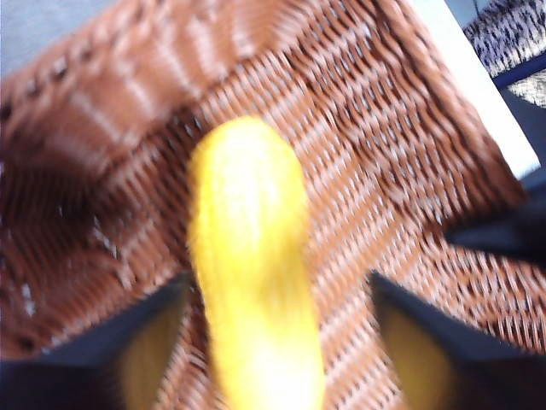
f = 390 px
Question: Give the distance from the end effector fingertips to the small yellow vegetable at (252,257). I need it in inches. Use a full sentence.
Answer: The small yellow vegetable at (252,257) sits 1.9 inches from the gripper's fingertips.

